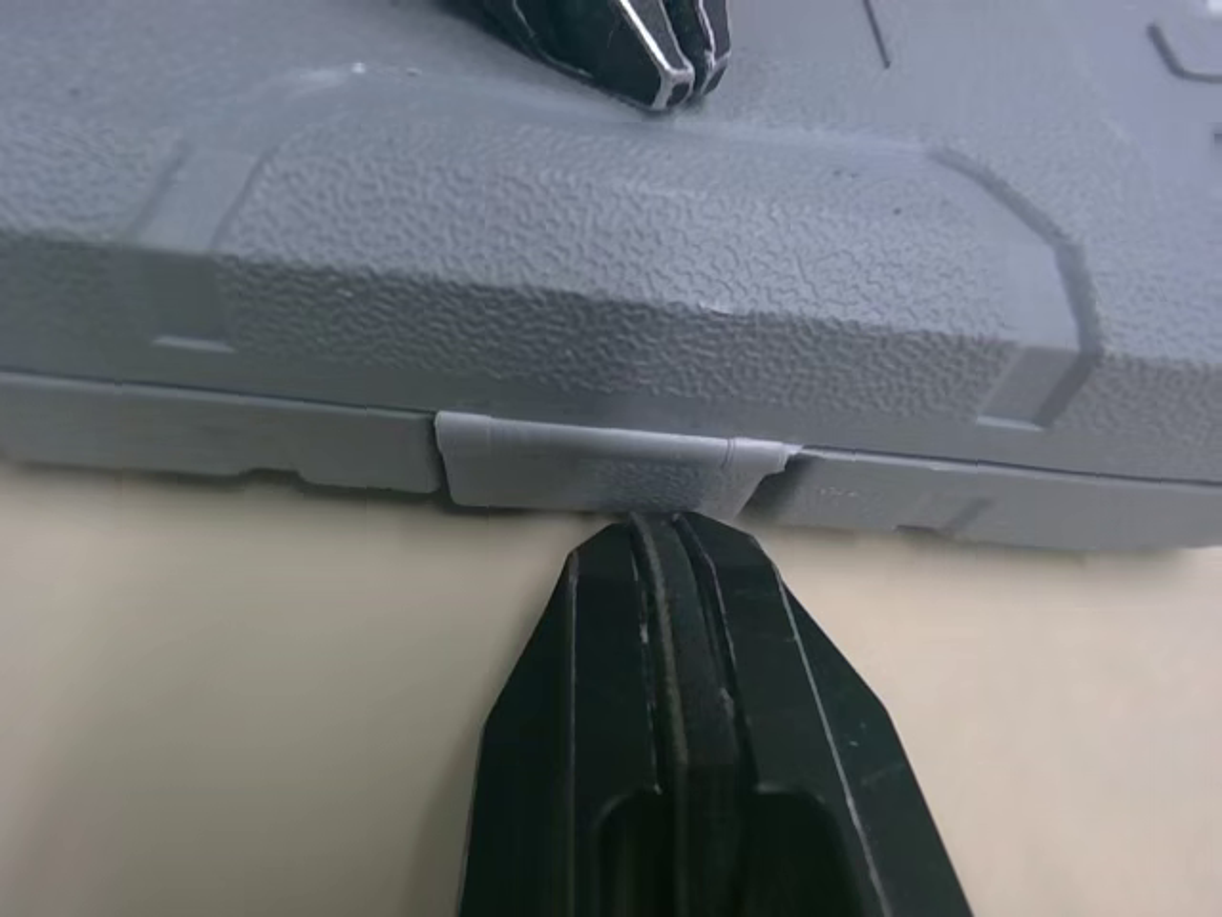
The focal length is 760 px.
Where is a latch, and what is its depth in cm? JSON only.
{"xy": [606, 463], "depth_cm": 8.3}
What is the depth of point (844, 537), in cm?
11.0
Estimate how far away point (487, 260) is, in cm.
6.8
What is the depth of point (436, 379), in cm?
7.5
